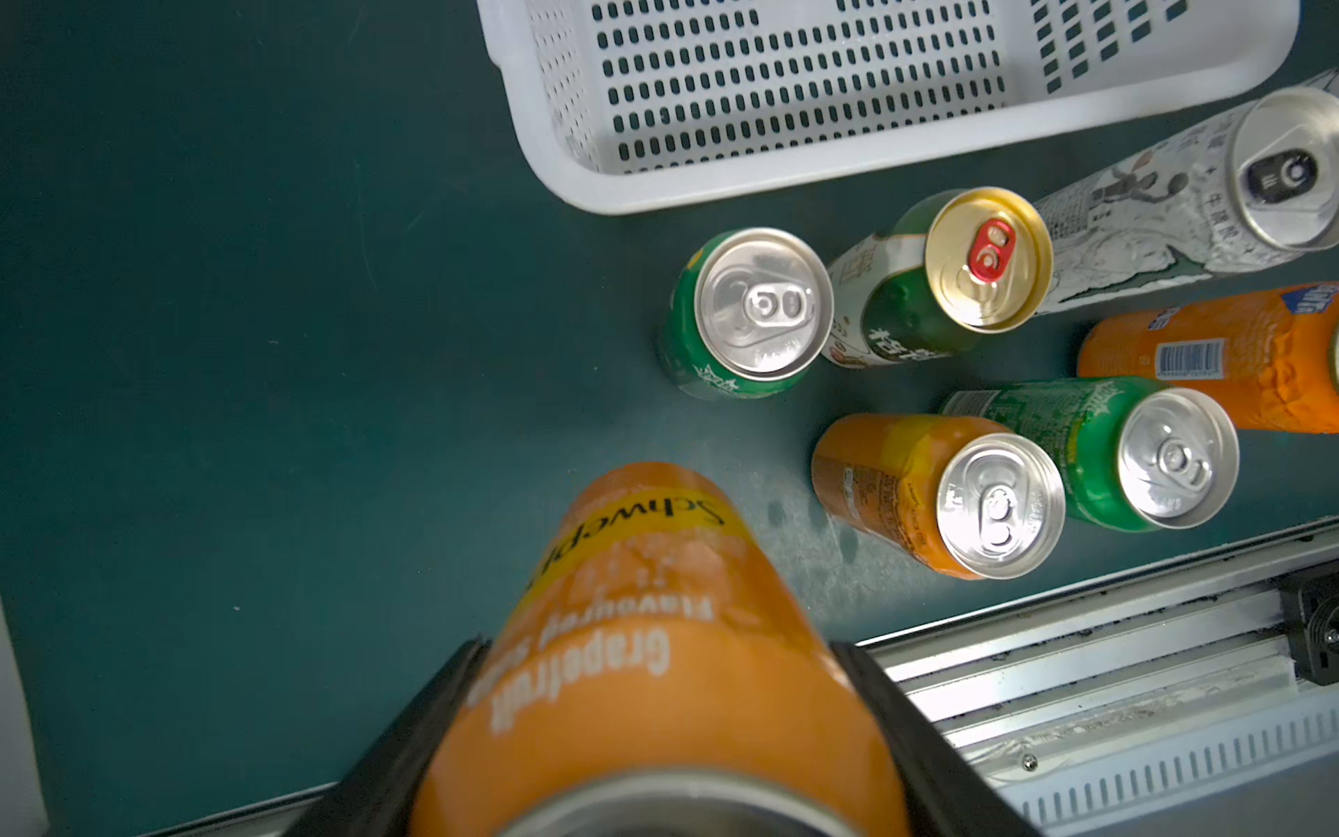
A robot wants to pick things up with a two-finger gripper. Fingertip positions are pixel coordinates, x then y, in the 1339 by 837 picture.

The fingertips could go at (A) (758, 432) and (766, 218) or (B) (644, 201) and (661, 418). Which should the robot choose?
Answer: A

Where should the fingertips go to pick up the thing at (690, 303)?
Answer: [[683, 236], [789, 411]]

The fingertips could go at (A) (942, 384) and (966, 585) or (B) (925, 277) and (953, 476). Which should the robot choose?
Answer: A

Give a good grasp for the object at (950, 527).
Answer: [[920, 585], [962, 393]]

